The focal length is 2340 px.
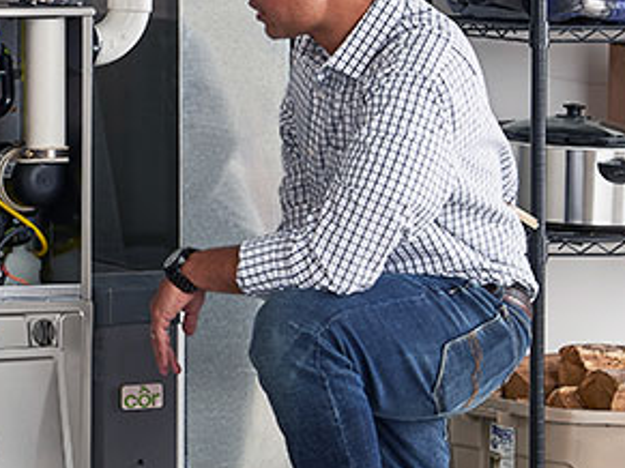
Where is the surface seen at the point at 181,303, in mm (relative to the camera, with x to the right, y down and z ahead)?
(-207, 110, 3679)

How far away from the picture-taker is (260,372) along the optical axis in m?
3.65

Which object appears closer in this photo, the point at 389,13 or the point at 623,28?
the point at 389,13

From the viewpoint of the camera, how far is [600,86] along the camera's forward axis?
207 inches

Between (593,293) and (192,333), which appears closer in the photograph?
(192,333)

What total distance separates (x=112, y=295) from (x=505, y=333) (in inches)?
27.8

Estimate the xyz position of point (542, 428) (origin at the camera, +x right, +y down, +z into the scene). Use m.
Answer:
(0.46, 0.39, 4.64)

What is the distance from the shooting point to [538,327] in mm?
4667

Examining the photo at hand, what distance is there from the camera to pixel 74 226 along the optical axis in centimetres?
390

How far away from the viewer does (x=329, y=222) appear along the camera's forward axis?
11.6ft

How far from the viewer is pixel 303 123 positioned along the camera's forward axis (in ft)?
12.7

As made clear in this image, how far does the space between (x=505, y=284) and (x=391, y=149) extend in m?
0.37

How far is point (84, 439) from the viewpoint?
3.91m

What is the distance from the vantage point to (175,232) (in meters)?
4.10

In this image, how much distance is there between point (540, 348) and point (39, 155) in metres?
1.23

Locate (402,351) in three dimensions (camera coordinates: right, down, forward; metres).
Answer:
(0.14, 0.18, 3.60)

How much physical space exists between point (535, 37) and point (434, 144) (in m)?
1.11

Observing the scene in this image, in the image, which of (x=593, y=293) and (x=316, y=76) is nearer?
(x=316, y=76)

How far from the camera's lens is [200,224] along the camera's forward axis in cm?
409

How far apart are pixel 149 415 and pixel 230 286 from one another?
0.54 meters

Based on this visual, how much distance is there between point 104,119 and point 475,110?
88cm
